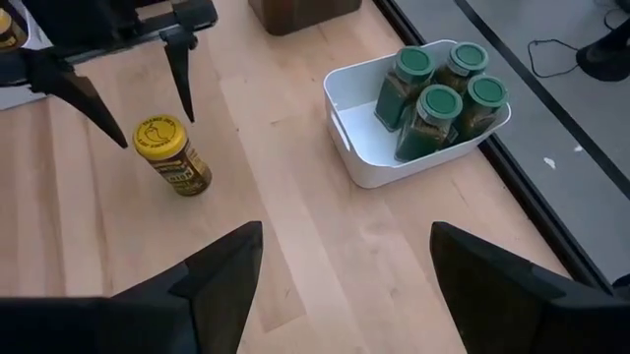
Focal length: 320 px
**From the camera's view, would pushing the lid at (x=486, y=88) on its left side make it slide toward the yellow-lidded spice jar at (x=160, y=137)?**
No.

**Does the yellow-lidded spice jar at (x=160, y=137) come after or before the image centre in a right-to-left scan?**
After.

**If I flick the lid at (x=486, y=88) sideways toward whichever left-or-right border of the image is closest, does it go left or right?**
Right.

